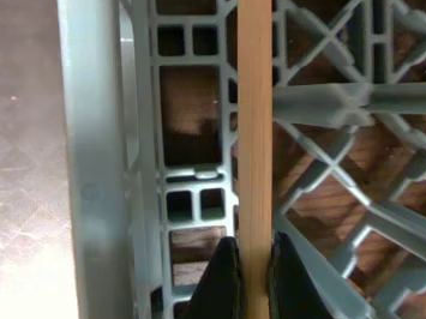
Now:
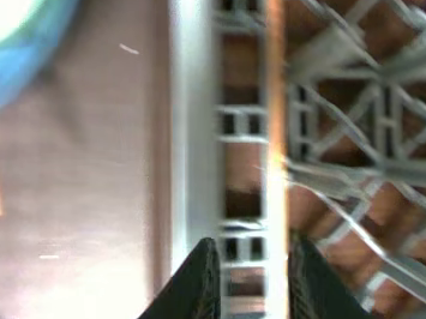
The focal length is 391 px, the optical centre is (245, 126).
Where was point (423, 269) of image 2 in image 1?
[417, 218]
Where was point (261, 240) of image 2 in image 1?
[220, 192]
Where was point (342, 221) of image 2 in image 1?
[320, 165]
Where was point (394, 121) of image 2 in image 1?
[385, 37]
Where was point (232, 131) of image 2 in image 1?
[175, 50]
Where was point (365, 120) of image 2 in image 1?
[349, 36]
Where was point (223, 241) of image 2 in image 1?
[168, 197]
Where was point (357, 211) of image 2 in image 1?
[339, 152]
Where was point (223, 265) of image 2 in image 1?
[170, 229]
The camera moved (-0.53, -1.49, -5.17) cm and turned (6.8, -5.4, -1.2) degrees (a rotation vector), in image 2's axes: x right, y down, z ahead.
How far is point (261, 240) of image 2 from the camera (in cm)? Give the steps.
Match in image 1: (220, 192)
Lens distortion: small
Corrected for the turn = (220, 192) rotated by (-6.8, 5.4, 1.2) degrees = (255, 241)
Parallax in x = 255 - 261 = -6 px, too small to triangulate
Estimated depth ≈ 21.0 cm
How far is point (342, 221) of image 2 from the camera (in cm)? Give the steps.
Match in image 1: (320, 165)
Lens distortion: small
Corrected for the turn = (320, 165) rotated by (-6.8, 5.4, 1.2) degrees = (360, 216)
Parallax in x = 360 - 342 = 18 px
Pixels from centre = 360 - 245 = 115 px
Depth = (focal length · move right - pixels from centre · move ahead) / parallax = (391 · (-0.53) - 115 · (-5.17)) / 18 = (-207.23 - (-594.55)) / 18 = 387.32 / 18 = 21.5 cm
